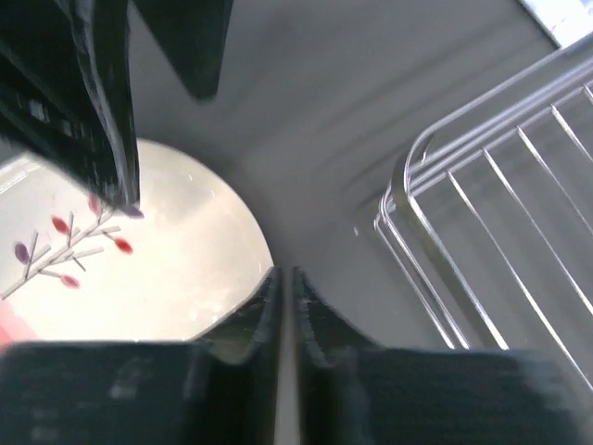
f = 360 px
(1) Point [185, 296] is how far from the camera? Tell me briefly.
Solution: Somewhere near 21.8 cm.
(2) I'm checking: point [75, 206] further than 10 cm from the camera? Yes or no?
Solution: Yes
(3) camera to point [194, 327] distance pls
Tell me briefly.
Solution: Depth: 21.8 cm.
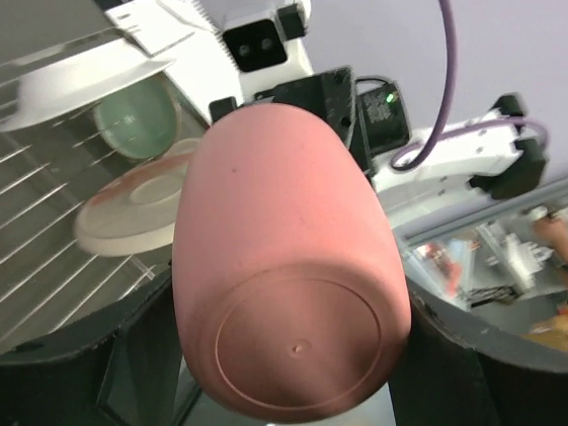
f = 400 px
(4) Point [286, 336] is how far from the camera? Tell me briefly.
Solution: Somewhere near 8.8 cm.
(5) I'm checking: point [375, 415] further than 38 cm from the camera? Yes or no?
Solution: Yes
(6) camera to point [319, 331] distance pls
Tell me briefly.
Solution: Depth: 8.8 cm.
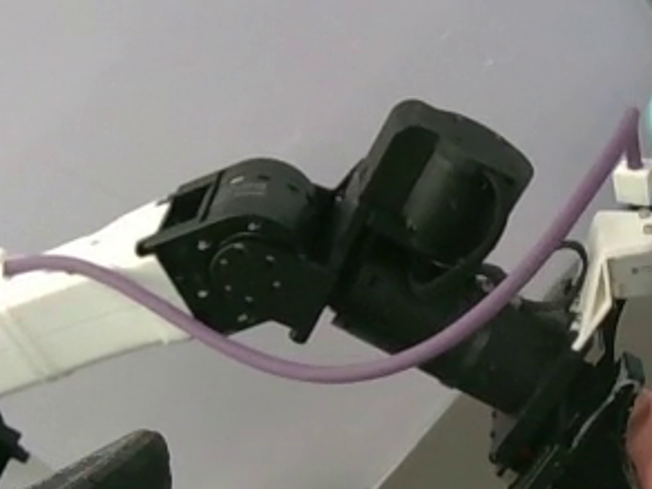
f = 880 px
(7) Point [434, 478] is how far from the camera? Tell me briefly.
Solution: Somewhere near 81.2 cm.
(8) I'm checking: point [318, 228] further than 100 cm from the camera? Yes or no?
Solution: No
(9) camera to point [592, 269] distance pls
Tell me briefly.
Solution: Depth: 40.5 cm.
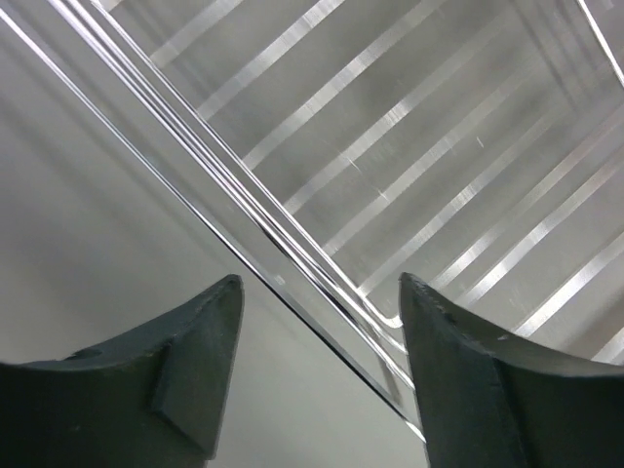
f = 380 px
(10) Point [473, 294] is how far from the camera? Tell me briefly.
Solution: Somewhere near 24.8 cm.
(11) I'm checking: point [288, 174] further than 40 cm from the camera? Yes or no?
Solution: No
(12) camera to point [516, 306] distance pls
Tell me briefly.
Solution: Depth: 25.7 cm.
